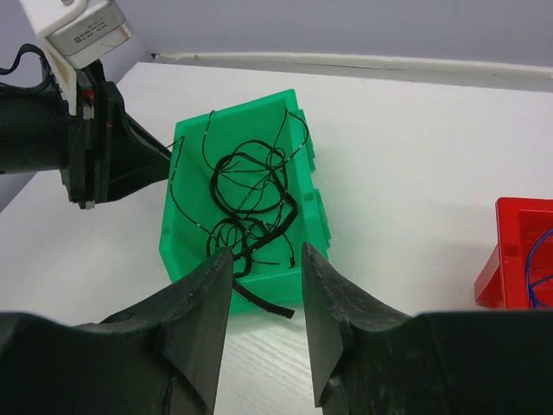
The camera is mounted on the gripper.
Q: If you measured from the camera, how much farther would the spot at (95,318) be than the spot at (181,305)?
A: 24.7 cm
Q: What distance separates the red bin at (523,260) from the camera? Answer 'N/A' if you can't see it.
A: 17.7 cm
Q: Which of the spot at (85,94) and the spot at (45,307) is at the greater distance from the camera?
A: the spot at (45,307)
